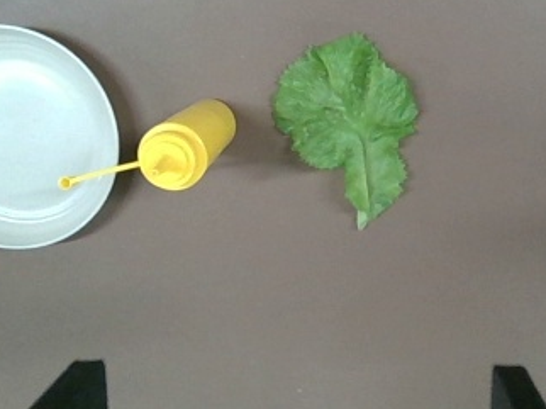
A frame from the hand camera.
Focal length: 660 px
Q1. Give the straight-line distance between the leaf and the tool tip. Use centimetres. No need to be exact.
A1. 41

